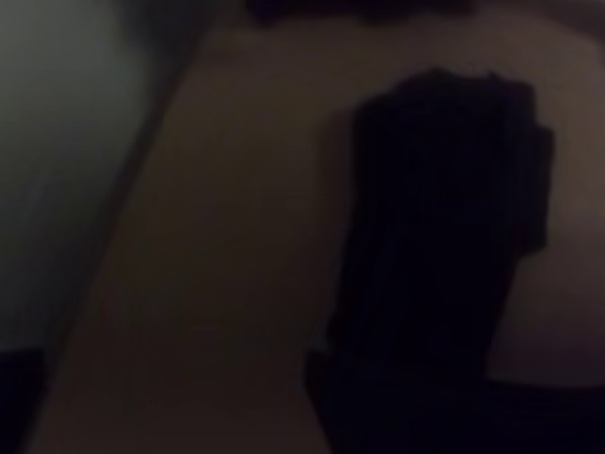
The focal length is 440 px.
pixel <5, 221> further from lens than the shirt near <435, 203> yes
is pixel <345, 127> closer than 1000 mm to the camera yes
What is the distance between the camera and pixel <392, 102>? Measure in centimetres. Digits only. 41.1
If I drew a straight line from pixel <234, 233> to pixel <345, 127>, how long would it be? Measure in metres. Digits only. 0.159
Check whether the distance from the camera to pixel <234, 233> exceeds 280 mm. yes
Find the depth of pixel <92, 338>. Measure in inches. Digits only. 16.9
